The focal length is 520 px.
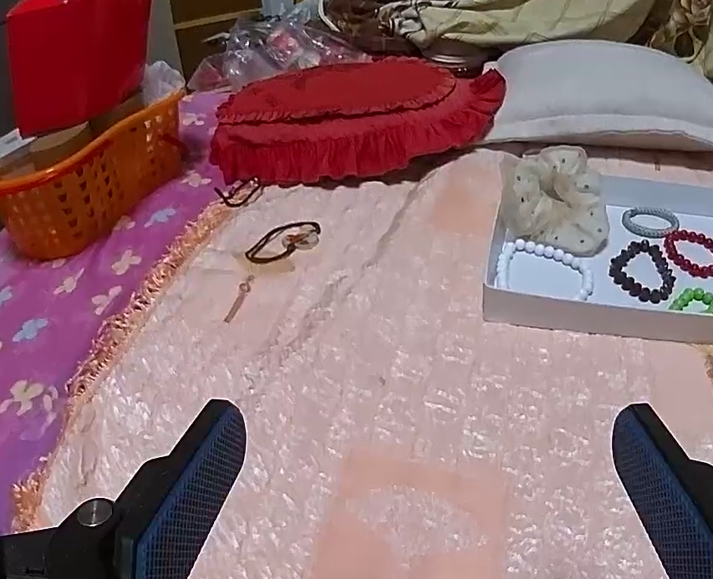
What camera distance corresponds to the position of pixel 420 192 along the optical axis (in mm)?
520

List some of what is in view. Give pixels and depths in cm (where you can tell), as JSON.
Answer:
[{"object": "shallow white tray", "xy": [679, 327], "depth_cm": 31.6}, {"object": "brown bracelet", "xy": [282, 240]}, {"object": "orange basket", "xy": [78, 200], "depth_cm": 52.9}]

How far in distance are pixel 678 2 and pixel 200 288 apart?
1.09 meters

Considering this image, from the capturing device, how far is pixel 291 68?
1049 mm

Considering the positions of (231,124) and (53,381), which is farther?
(231,124)

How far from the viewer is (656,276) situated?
1.246 feet

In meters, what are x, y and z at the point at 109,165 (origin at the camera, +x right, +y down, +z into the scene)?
(-0.308, -0.149, 0.572)

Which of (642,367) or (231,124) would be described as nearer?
(642,367)

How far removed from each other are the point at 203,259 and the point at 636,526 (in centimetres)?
43.5

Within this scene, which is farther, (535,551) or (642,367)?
(642,367)

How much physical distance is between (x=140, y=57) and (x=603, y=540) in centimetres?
70.9

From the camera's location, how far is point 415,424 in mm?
308

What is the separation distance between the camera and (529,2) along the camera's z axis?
3.119ft

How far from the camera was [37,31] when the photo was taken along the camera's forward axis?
44.4 centimetres

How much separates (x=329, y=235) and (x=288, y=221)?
0.192 feet

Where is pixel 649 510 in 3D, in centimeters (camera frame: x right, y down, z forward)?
(5.6, 4.5, 8.3)

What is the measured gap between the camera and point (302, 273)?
455 mm

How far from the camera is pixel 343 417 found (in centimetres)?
32.2
